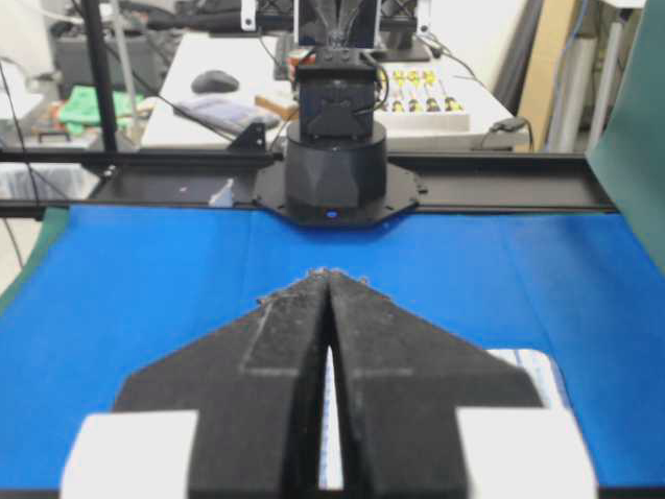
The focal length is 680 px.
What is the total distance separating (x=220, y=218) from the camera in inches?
31.59

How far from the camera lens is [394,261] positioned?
2.397 feet

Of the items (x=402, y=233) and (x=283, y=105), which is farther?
(x=283, y=105)

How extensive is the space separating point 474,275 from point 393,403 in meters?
0.648

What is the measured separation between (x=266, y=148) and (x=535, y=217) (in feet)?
1.333

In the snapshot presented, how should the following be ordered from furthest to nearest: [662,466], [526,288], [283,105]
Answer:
[283,105] > [526,288] > [662,466]

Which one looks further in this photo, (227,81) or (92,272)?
(227,81)

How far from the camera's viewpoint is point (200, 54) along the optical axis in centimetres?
148.5

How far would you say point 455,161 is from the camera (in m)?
0.955

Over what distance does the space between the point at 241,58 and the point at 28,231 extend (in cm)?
79.9

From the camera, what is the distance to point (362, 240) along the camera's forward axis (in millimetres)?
768

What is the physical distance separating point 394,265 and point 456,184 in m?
0.239

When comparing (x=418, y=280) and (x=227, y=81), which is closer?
(x=418, y=280)

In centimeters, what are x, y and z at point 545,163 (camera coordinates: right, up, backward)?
(30.0, 12.1, -96.1)

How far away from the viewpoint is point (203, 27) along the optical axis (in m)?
1.732

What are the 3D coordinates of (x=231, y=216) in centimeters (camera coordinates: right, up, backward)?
(-12.1, 3.9, -80.8)

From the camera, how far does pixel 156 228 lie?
2.550 ft

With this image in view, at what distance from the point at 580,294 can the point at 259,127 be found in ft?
1.719

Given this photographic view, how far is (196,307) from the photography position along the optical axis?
0.646 m

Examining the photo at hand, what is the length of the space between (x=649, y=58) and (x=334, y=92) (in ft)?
1.112

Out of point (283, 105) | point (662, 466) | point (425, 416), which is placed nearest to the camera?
point (425, 416)

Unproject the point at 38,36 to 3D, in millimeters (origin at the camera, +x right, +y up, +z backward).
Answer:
(-909, 659, -2095)

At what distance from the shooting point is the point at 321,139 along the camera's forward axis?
0.763m
